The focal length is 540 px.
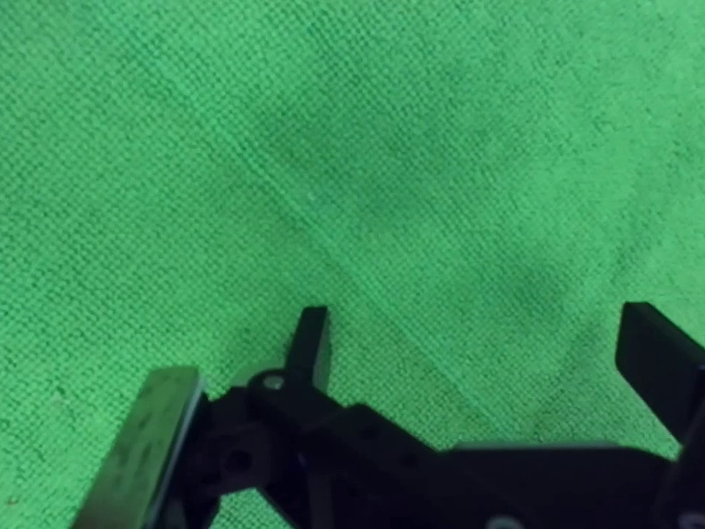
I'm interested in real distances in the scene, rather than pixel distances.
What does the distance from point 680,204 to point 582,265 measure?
38 mm

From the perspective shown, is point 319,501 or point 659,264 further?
point 659,264

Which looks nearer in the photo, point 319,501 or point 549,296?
point 319,501

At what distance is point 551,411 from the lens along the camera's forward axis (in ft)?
0.570

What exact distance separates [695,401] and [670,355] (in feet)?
0.042

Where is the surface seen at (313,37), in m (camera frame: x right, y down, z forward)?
(-0.010, -0.059, 0.141)

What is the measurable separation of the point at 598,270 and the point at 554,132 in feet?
0.151

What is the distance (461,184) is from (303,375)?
72 millimetres

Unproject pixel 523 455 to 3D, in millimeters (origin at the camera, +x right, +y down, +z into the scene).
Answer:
(31, 34, 95)

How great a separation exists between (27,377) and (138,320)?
1.20 inches

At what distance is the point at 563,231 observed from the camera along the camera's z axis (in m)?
0.163

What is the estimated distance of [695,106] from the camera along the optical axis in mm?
162

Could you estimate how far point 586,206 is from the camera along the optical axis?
163mm

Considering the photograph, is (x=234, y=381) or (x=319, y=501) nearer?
(x=319, y=501)

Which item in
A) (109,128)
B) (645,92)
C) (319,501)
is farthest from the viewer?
(645,92)

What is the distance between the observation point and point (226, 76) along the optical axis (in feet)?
0.457

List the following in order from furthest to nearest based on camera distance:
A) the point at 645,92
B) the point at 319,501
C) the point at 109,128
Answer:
the point at 645,92 > the point at 109,128 > the point at 319,501

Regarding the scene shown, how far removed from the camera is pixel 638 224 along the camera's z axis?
0.166 metres

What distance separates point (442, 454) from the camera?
0.088 metres

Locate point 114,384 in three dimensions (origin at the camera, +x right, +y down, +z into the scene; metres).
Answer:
(-0.063, 0.032, 0.148)

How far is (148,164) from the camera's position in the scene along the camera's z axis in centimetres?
14.0

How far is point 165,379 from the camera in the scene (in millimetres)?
113
